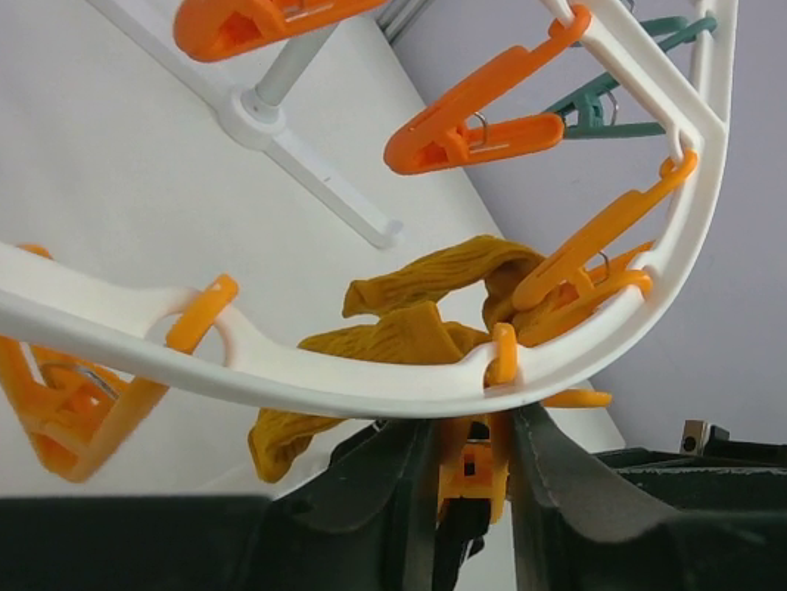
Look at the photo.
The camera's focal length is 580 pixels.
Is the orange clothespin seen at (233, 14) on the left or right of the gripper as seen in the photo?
left
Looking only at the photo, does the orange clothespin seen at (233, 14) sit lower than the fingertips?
no
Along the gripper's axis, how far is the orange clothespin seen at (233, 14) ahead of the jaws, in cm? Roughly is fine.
6
